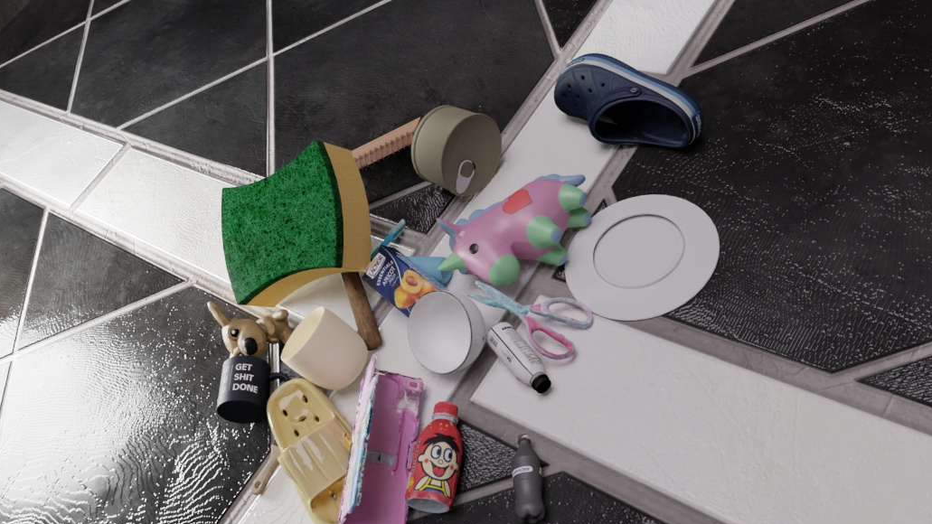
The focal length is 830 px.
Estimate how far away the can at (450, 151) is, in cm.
128.9
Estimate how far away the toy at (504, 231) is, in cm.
117.8
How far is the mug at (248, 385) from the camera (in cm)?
123.5
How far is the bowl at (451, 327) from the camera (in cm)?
112.9
